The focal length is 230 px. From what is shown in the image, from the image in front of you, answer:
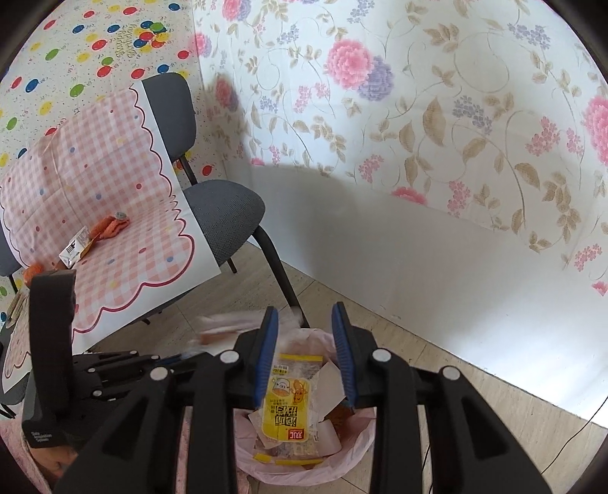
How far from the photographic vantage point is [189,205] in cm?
40.2

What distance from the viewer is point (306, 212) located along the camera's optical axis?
68.7 cm

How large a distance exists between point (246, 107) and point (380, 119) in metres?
0.438

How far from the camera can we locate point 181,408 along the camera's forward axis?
0.061 metres

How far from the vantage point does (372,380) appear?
2.71 inches

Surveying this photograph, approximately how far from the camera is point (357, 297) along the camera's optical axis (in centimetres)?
73.9

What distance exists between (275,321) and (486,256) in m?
0.443

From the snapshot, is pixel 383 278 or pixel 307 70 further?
pixel 383 278

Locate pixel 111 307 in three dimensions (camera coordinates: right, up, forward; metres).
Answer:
(-0.252, -0.066, 0.226)

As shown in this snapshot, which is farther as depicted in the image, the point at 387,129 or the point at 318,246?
the point at 318,246

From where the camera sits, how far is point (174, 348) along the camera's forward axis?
2.276 ft

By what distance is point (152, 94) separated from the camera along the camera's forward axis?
402mm

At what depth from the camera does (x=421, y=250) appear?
1.534 ft

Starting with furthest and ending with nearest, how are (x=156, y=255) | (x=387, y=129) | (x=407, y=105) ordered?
(x=387, y=129)
(x=407, y=105)
(x=156, y=255)

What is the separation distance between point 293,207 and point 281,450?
63.7cm

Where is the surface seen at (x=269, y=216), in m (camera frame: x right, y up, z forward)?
(-0.121, 0.146, 0.843)

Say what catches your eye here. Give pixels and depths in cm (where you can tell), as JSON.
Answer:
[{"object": "small white carton", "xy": [74, 251]}, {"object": "thin pink plastic liner", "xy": [353, 452], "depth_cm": 22.4}, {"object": "pink checked sheet", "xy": [114, 213]}, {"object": "grey fabric chair", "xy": [224, 209], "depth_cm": 34.7}]

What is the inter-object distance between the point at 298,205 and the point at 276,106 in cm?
30.0
